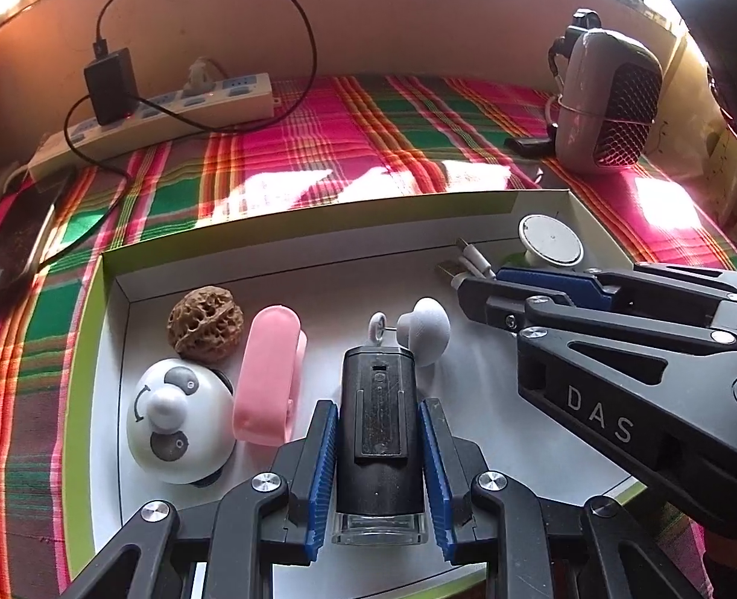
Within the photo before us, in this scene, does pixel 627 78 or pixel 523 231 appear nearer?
pixel 523 231

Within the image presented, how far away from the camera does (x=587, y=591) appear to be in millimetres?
46

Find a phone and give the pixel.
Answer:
(15, 244)

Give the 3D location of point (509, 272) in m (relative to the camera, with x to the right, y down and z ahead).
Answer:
(0.063, -0.012, 0.157)

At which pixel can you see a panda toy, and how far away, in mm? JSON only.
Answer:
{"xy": [181, 418], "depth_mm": 106}

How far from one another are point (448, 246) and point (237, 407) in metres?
0.13

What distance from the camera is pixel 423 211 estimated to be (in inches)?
6.67

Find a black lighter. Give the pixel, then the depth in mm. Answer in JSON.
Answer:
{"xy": [376, 431], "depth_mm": 106}

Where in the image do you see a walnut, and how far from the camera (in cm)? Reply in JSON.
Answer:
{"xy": [204, 322], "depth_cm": 12.4}

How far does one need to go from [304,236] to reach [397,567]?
0.14m

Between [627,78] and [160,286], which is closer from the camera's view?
[160,286]

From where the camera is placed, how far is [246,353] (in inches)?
4.68

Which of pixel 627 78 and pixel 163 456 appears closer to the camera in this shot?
pixel 163 456

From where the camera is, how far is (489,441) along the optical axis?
12.8 centimetres

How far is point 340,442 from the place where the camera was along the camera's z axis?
10.7 cm

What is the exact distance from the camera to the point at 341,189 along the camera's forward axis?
0.725 ft

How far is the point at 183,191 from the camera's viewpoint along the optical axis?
221 mm

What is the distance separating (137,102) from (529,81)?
500mm

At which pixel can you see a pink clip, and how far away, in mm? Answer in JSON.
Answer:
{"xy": [268, 382], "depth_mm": 114}

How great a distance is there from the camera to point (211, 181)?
224 mm

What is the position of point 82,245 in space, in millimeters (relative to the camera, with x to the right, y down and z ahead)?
(-186, -38, 188)

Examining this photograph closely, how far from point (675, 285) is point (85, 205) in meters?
0.35
